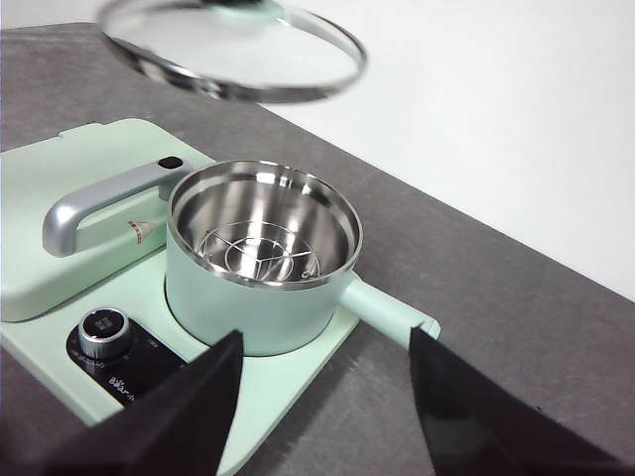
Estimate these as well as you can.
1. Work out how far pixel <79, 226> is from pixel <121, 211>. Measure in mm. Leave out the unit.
38
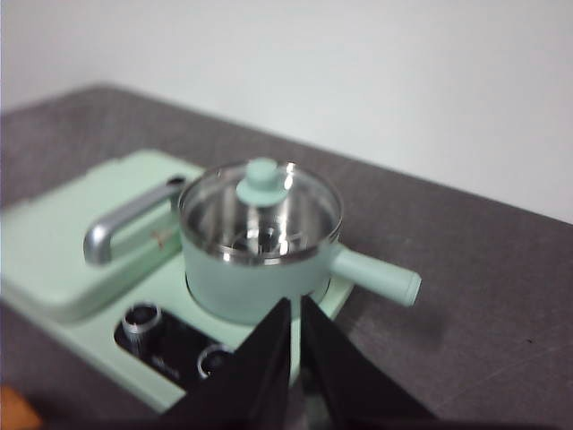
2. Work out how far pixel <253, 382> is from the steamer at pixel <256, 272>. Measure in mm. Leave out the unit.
262
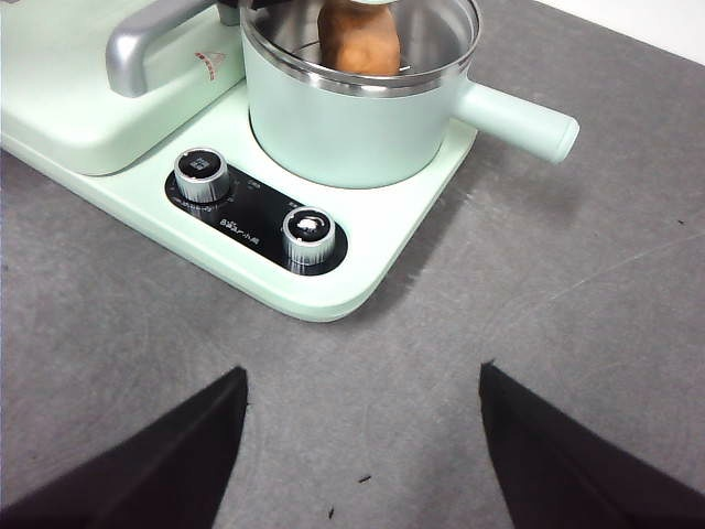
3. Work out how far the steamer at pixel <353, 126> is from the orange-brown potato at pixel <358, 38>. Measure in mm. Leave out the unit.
61
